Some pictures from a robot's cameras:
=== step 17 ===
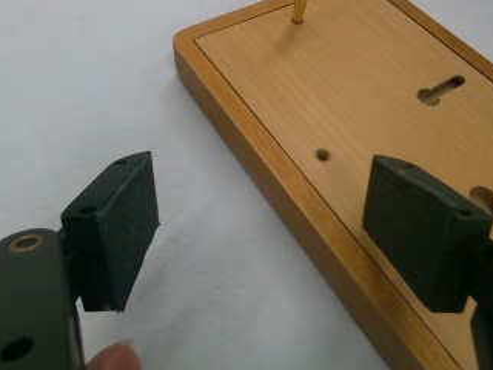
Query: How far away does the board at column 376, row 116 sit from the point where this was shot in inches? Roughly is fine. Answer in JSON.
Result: {"value_in": 5}
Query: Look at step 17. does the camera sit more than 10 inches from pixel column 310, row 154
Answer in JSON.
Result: {"value": false}
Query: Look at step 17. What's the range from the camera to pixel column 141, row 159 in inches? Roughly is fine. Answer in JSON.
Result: {"value_in": 4}
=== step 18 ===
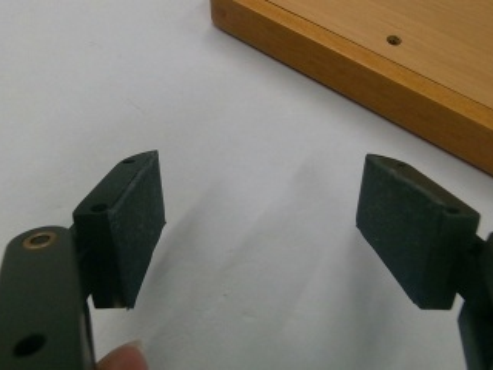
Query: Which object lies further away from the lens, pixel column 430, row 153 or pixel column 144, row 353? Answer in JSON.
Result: {"value": "pixel column 430, row 153"}
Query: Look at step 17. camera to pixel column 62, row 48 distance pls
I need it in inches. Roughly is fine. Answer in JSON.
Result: {"value_in": 7}
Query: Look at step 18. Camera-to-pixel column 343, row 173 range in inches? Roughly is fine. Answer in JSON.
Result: {"value_in": 5}
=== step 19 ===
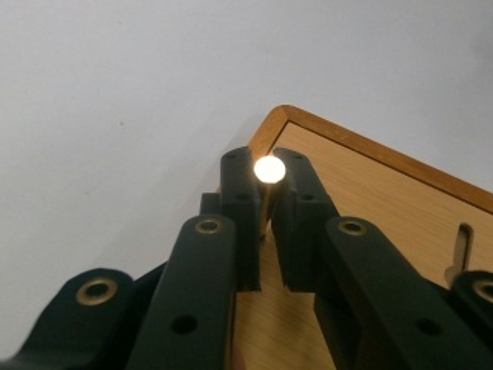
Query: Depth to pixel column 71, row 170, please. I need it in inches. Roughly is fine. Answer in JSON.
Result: {"value_in": 6}
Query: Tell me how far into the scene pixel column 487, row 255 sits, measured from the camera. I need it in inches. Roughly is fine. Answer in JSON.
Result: {"value_in": 5}
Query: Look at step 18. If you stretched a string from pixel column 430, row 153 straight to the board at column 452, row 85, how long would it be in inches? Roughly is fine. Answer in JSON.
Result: {"value_in": 1}
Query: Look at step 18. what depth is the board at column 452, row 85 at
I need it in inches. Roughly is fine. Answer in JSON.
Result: {"value_in": 5}
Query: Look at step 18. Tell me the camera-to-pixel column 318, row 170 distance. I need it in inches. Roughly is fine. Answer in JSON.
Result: {"value_in": 5}
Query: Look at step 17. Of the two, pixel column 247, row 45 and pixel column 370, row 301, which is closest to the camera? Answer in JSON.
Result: {"value": "pixel column 370, row 301"}
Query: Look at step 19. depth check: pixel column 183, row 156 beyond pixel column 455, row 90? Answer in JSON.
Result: {"value": false}
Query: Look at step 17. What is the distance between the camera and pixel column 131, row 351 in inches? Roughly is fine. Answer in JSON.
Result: {"value_in": 4}
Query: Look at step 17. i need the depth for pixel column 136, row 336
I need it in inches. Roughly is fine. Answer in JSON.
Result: {"value_in": 4}
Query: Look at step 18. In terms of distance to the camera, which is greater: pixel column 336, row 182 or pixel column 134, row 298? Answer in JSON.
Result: {"value": "pixel column 336, row 182"}
